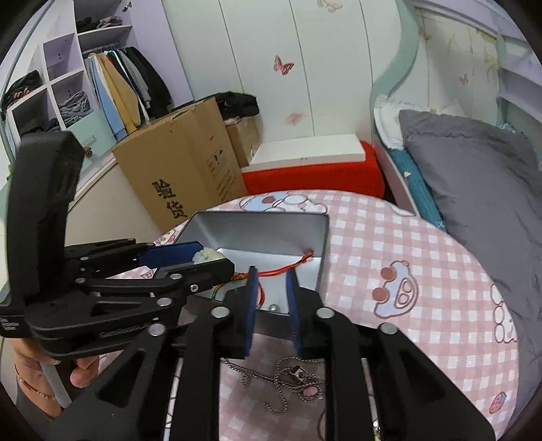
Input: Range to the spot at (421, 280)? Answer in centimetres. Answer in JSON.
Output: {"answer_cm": 16.6}
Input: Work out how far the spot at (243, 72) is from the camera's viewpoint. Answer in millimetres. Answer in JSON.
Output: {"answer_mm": 1030}
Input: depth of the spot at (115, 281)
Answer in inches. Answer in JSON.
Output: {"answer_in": 3.4}
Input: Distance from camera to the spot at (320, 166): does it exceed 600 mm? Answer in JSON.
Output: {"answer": true}
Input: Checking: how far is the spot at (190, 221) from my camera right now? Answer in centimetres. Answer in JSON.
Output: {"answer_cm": 21.2}
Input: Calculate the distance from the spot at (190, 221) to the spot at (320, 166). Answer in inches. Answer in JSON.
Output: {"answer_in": 36.7}
